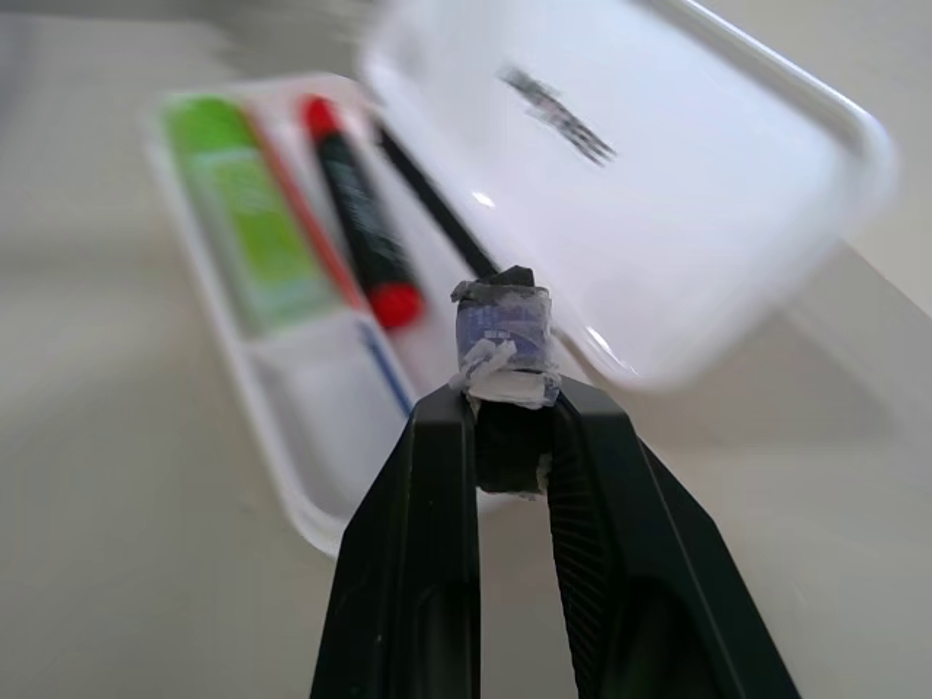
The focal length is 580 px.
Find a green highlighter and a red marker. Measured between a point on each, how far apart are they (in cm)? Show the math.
Green highlighter: pixel (280, 284), depth ~ 18.0 cm
Red marker: pixel (383, 273), depth ~ 18.3 cm
Difference in the image plane ~ 3.2 cm
Depth difference = 18.3 - 18.0 = 0.3 cm
Total distance = sqrt(difference in the image plane**2 + depth difference**2) = sqrt(3.2**2 + 0.3**2) = 3.2 cm
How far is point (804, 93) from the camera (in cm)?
14.2
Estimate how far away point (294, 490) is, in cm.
15.6
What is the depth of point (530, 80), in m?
0.197
